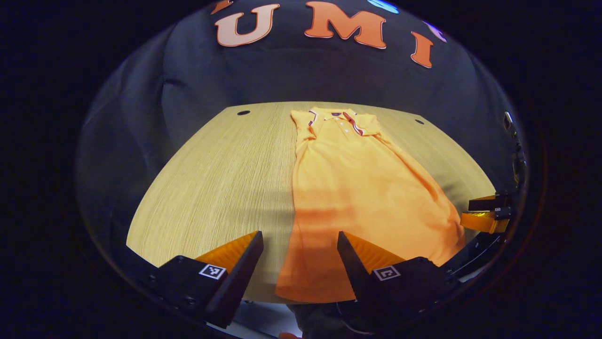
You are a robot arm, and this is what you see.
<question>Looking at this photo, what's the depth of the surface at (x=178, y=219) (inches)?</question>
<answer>Around 7.4 inches.</answer>
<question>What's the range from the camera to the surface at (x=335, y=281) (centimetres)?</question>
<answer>Around 13.1 centimetres.</answer>
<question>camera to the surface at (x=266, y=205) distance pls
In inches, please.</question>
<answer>Around 8.9 inches.</answer>
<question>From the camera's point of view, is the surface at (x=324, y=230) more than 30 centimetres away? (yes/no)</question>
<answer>No.</answer>
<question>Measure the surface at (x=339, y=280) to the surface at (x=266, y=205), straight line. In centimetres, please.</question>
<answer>Around 16.3 centimetres.</answer>
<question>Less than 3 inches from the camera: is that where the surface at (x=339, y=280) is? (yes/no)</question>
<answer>No.</answer>
